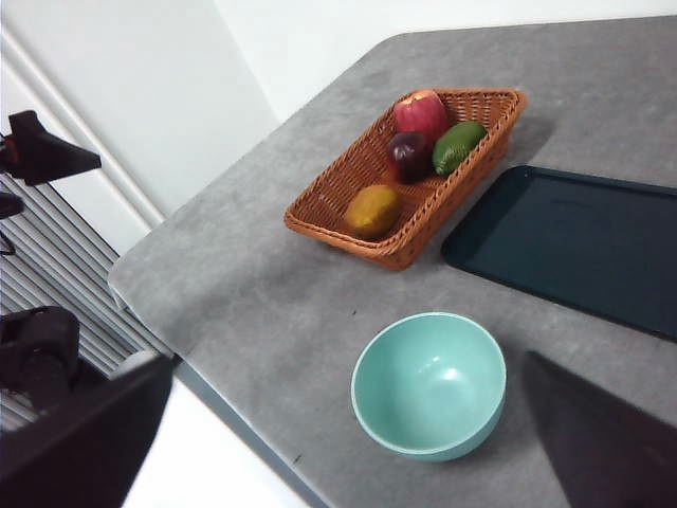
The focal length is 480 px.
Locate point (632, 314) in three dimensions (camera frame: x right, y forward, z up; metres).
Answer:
(0.231, 0.388, -0.050)

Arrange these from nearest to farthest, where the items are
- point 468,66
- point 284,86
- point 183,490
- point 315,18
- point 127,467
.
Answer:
point 127,467 → point 183,490 → point 468,66 → point 315,18 → point 284,86

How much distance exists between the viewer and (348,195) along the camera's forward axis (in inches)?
25.10

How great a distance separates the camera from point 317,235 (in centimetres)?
53.8

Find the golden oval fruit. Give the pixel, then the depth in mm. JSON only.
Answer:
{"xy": [370, 210], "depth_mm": 545}

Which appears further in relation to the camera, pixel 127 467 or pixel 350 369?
pixel 350 369

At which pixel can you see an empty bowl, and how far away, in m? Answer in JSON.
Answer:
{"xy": [428, 384], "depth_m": 0.404}

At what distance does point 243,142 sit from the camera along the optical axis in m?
1.53

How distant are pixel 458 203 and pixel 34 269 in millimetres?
1297

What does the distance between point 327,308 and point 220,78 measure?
110.3 centimetres

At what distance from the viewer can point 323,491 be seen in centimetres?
39.1

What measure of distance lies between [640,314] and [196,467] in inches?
16.36

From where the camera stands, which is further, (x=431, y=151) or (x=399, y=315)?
(x=431, y=151)

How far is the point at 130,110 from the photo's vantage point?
1.33 m

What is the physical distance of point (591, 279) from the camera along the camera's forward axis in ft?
1.40

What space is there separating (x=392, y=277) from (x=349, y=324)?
0.237 feet

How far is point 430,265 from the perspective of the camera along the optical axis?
521 millimetres

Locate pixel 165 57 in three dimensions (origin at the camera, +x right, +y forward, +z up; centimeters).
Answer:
(-49.8, 131.5, 53.5)

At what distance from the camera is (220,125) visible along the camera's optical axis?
147.3cm

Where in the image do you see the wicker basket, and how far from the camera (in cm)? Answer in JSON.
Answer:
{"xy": [407, 180], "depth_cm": 61.6}
